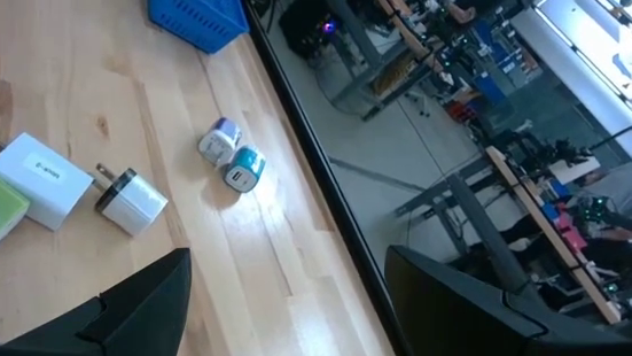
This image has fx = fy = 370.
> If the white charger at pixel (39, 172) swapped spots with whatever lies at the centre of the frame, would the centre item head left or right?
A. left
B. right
A.
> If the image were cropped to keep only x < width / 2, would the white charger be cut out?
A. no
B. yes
A.
